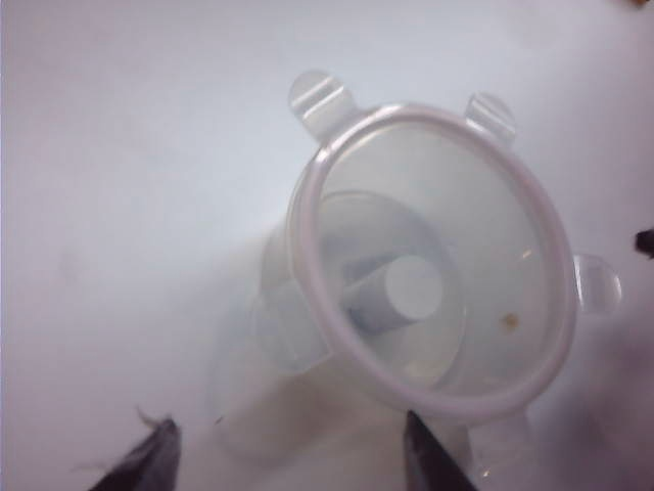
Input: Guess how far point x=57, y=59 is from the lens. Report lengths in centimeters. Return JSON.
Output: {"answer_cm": 25.7}
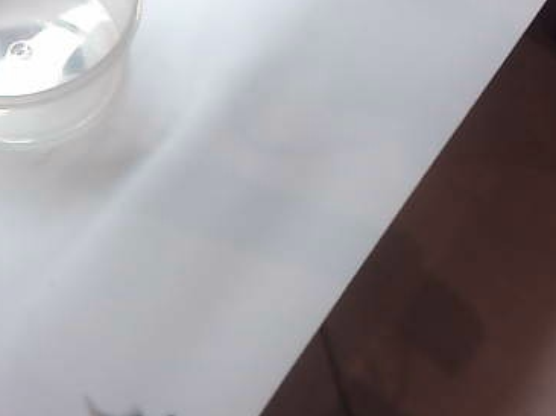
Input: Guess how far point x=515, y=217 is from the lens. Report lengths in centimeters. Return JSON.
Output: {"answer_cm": 137.3}
